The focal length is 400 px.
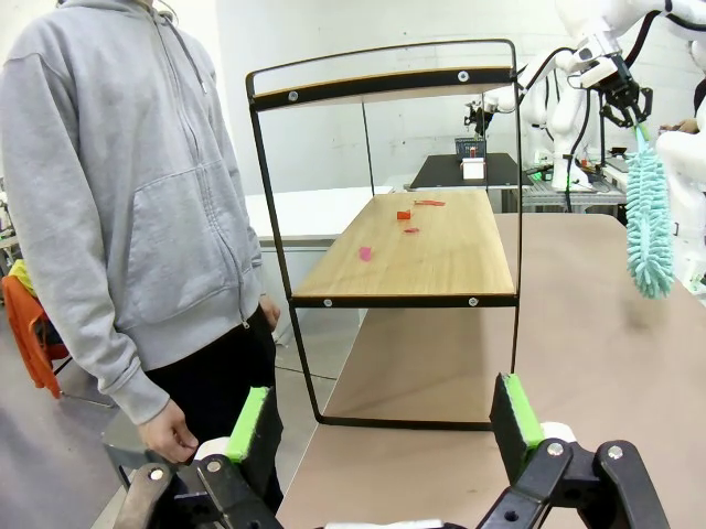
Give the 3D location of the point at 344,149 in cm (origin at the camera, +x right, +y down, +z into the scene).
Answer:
(-8.8, -108.2, 345.5)

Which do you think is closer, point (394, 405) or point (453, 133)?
point (394, 405)

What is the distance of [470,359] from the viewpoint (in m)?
0.496

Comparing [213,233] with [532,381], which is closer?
[532,381]

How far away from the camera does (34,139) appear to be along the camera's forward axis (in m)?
0.349

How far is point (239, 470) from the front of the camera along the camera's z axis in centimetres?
10.2

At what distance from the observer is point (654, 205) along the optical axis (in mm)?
481

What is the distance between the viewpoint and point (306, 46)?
274.4 cm

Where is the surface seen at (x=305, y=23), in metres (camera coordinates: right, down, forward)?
(-0.390, -1.942, 2.713)

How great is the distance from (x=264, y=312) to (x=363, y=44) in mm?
3031

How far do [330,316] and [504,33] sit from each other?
2.635m

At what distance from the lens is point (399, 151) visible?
3443mm

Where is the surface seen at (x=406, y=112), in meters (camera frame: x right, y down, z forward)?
(0.453, -1.380, 3.296)

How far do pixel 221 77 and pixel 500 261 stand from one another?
72.46 inches

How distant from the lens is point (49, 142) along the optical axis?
36.4 cm

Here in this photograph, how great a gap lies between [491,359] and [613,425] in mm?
185

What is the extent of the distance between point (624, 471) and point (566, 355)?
1.477ft

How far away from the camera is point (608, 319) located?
521mm

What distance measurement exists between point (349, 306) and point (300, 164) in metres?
2.586

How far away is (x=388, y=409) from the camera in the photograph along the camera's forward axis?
1.409 ft

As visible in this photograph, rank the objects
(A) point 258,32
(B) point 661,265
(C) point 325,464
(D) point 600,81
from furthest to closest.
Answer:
(A) point 258,32, (D) point 600,81, (B) point 661,265, (C) point 325,464

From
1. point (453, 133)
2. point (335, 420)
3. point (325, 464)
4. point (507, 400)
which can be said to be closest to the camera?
point (507, 400)

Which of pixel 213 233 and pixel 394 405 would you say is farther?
pixel 213 233
